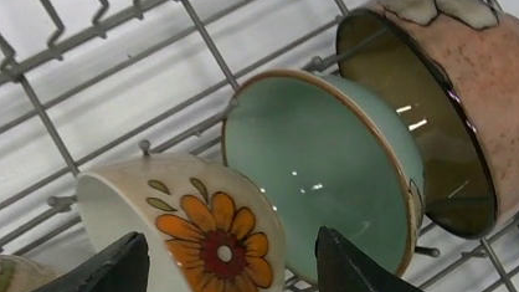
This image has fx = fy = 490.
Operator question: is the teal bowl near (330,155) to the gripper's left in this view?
no
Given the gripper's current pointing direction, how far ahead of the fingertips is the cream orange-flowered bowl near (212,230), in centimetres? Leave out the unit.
2.2
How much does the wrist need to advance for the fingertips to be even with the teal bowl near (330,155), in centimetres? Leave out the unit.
8.3
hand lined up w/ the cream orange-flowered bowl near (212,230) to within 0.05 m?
yes
